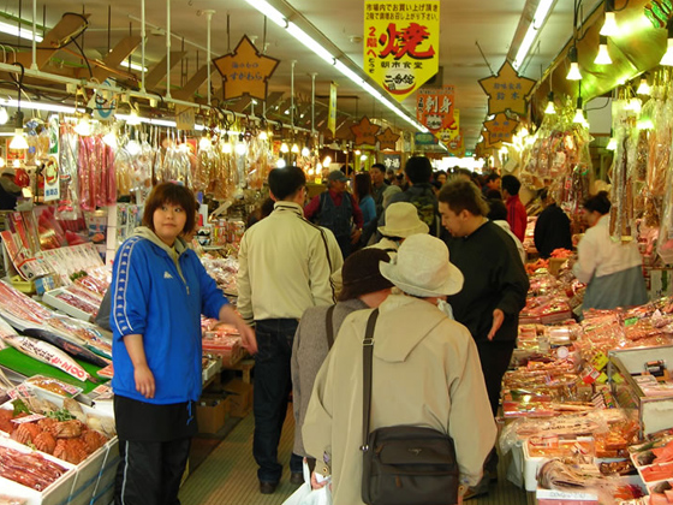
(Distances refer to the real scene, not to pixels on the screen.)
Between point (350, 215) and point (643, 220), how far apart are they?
5090 mm

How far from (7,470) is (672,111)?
12.9 ft

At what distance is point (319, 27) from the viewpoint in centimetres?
1258

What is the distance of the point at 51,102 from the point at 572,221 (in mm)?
7310

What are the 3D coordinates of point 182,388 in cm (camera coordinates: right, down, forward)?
(-75, 67, 403)

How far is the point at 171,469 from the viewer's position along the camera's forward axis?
13.9 feet

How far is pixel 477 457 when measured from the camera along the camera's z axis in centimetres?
284

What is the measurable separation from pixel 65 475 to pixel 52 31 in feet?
20.6

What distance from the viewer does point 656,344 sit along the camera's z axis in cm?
510

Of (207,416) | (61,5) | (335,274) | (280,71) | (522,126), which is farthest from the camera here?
(280,71)

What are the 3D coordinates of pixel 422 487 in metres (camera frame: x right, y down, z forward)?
(0.29, 0.79, 2.78)

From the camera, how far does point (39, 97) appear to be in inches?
350

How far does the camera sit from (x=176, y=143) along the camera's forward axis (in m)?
8.57

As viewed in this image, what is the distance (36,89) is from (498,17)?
248 inches

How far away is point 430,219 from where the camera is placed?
6810 mm

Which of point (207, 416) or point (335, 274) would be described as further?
point (207, 416)

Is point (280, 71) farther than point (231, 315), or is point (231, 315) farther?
point (280, 71)

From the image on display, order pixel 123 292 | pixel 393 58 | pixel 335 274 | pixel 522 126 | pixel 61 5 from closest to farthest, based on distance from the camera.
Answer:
pixel 123 292
pixel 335 274
pixel 393 58
pixel 61 5
pixel 522 126

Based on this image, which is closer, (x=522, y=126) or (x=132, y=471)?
(x=132, y=471)

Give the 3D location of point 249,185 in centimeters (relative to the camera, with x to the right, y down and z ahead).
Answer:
(-107, -82, 1016)

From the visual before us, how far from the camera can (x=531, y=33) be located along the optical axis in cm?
1090

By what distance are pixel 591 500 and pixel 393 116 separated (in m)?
27.9

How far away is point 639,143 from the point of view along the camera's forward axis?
17.4ft
